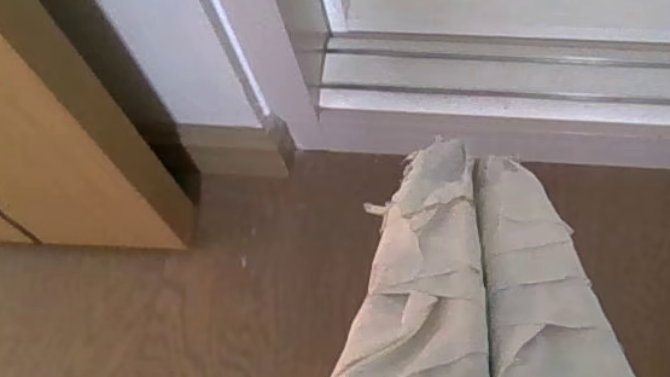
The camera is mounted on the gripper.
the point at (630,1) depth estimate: 791 millimeters
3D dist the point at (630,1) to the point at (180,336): 563 millimeters
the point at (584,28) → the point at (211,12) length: 383 millimeters
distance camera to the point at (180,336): 773 millimeters
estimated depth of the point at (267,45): 678 millimeters
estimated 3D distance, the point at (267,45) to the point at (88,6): 144 millimeters
